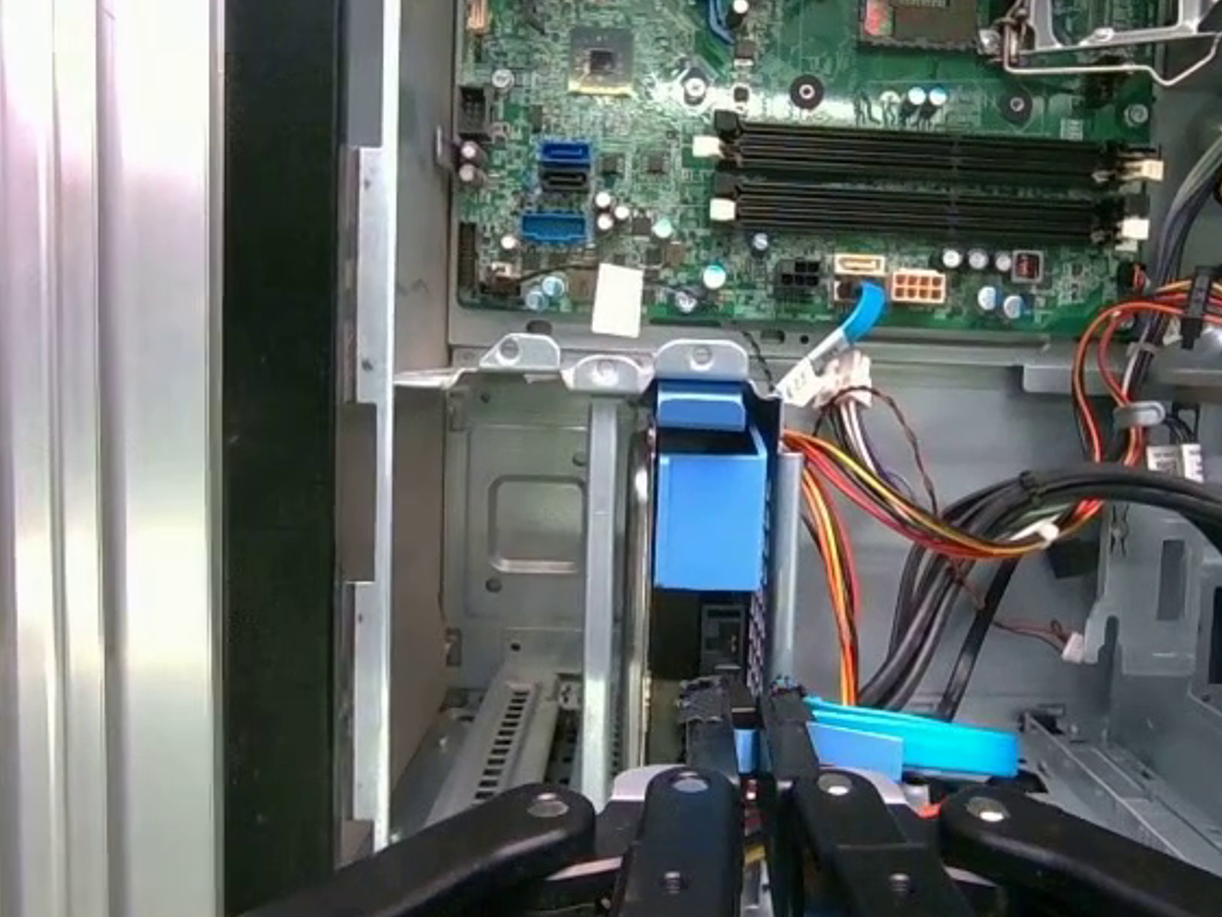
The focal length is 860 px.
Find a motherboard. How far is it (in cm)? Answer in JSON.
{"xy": [735, 94], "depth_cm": 30.5}
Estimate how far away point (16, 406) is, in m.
0.32
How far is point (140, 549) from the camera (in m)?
0.33
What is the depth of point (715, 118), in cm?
29.2
